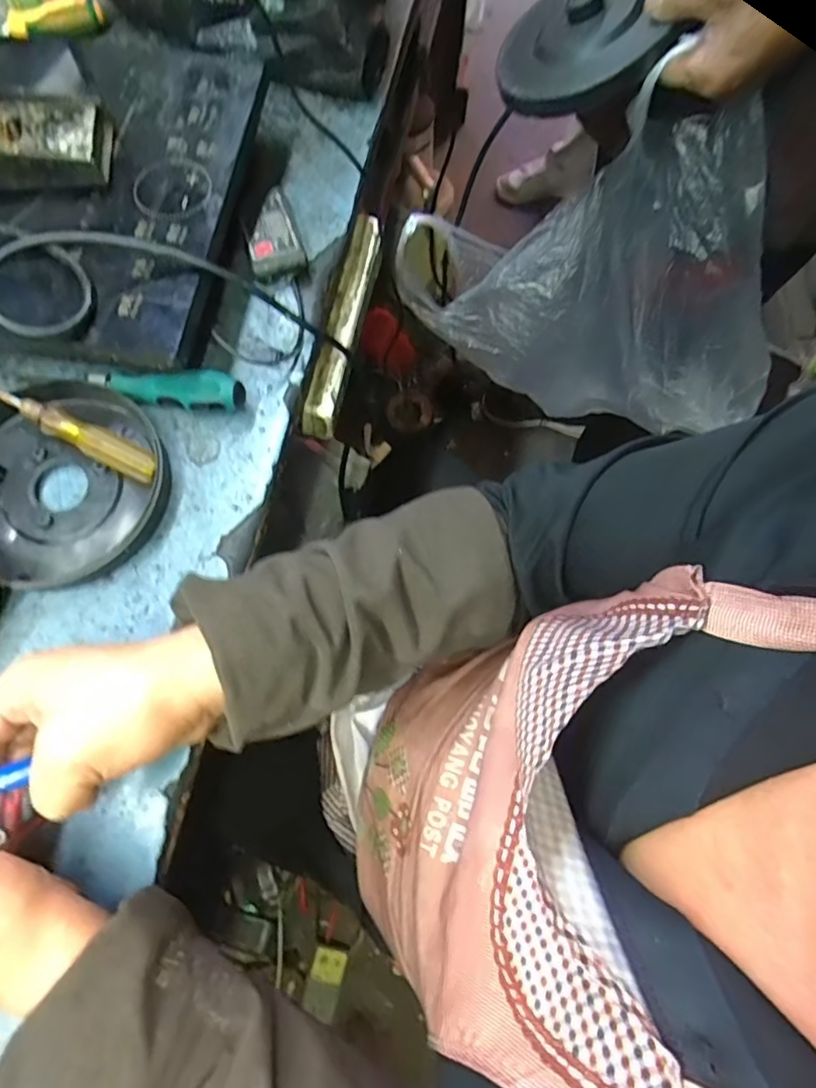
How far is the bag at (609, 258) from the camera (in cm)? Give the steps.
Opposite edges: (685, 35), (685, 433)
True size ≈ 42.9 cm
Size in pixels = 433 - 35 = 398 px
Focal length ≈ 580 px
Distance = focal length × true size / size in pixels = 580 × 42.9 / 398 = 62.5 cm
